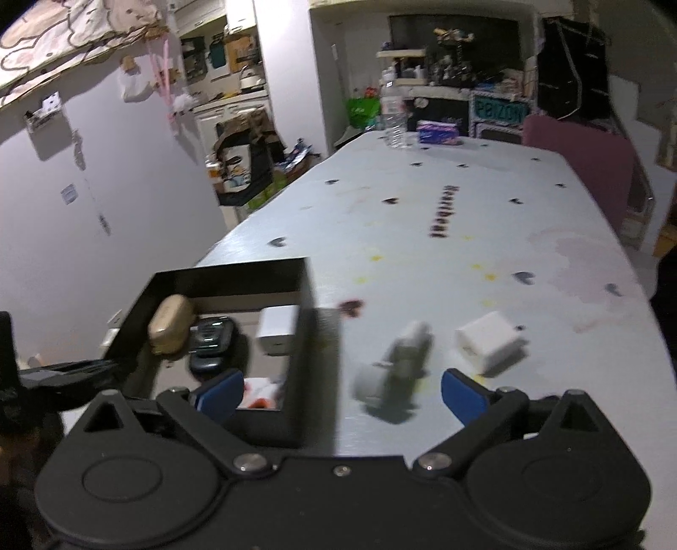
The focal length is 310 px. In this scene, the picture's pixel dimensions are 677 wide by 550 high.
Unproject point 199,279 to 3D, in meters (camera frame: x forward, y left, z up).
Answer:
(0.336, 0.168, 0.016)

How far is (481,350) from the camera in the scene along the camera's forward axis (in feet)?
0.84

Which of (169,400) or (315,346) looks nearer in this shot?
(169,400)

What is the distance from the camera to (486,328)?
10.87 inches

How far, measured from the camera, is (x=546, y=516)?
0.113ft

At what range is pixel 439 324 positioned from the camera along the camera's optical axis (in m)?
0.32

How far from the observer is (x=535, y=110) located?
1360 millimetres

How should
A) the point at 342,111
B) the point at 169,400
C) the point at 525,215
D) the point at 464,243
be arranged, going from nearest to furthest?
the point at 169,400 → the point at 464,243 → the point at 525,215 → the point at 342,111

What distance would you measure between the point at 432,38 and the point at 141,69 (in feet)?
5.72

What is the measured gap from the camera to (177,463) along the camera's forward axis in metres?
0.05

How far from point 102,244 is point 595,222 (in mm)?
1418

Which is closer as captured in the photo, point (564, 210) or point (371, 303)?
point (371, 303)

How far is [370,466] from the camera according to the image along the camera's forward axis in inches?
2.16

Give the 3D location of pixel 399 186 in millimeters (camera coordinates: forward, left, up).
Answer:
(613, -111, 219)

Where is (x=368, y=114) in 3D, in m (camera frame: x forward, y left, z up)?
(2.070, -0.169, 1.335)

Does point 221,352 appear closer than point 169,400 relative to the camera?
No

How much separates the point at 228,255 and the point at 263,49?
210.9 centimetres

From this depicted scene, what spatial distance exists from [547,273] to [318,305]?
1.015ft

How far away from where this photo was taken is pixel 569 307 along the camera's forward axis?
31.5 centimetres

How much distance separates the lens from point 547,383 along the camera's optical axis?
248 mm

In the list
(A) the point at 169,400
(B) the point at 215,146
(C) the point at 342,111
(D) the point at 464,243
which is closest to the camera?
(A) the point at 169,400

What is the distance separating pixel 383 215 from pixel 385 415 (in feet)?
1.18

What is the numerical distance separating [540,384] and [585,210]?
47.7 centimetres
